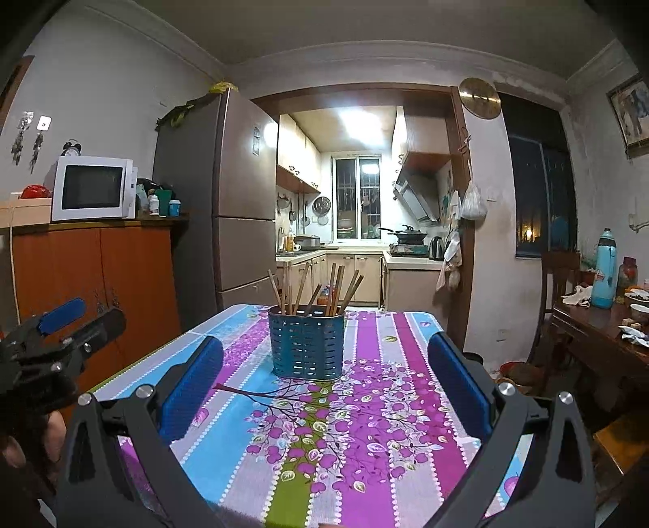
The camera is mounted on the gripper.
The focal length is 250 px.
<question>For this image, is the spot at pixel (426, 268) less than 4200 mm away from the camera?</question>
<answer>Yes</answer>
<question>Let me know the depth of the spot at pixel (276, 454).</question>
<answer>270 mm</answer>
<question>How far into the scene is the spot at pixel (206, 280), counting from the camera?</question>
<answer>1115 mm</answer>
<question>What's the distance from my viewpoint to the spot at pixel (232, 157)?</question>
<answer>1087 mm</answer>
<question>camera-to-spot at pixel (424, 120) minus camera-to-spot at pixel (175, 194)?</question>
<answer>493 mm</answer>
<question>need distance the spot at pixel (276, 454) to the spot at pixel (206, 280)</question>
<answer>1008 mm</answer>
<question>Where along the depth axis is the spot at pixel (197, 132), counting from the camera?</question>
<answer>1050 mm</answer>
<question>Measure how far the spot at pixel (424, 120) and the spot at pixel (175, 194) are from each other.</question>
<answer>1859 mm</answer>
